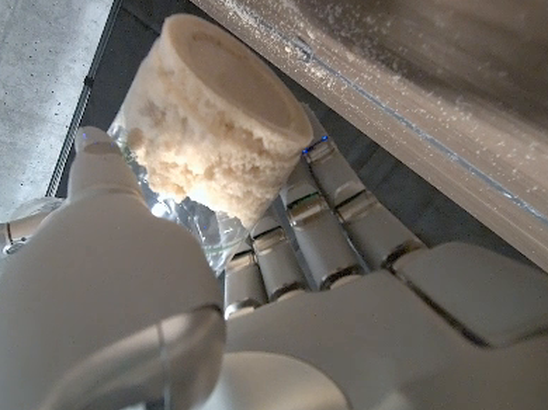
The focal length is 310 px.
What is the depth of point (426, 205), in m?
0.460
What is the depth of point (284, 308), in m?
0.066
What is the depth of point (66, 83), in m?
0.767
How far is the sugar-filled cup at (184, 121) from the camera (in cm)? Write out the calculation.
Actual size ~ 5.9 cm
Edge pixels: (134, 82), (277, 195)
Size in the image = sqrt((277 - 134)**2 + (195 - 82)**2) = 182 px
Distance = focal length * actual size / size in the image = 310 * 5.9 / 182 = 10.0 cm
